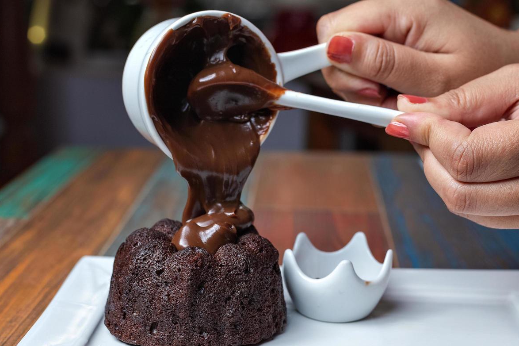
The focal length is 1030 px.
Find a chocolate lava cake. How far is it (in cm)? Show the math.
Location: (194, 292)
Edge pixels: (109, 291), (282, 295)
Span in the image = √((282 − 109)² + (295 − 291)²) = 173 px
True span ≈ 8.3 cm
Depth = focal length × true span ÷ span in the image = 1030 × 8.3 ÷ 173 = 49.4 cm
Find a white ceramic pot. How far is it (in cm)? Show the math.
Location: (155, 37)
Edge pixels: (122, 82), (324, 47)
Span in the image = √((324 − 122)² + (82 − 47)²) = 205 px
True span ≈ 10.1 cm
Depth = focal length × true span ÷ span in the image = 1030 × 10.1 ÷ 205 = 50.7 cm
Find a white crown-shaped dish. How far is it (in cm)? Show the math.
Location: (335, 279)
Edge pixels: (284, 276), (387, 282)
Span in the image = √((387 − 284)² + (282 − 276)²) = 103 px
True span ≈ 5.4 cm
Depth = focal length × true span ÷ span in the image = 1030 × 5.4 ÷ 103 = 54.0 cm
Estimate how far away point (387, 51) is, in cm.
57.6
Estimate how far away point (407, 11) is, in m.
0.588
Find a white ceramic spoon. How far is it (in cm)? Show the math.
Location: (339, 109)
Edge pixels: (275, 101), (402, 112)
Span in the image = √((402 − 275)² + (112 − 101)²) = 127 px
True span ≈ 6.3 cm
Depth = focal length × true span ÷ span in the image = 1030 × 6.3 ÷ 127 = 51.1 cm
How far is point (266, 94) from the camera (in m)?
0.518
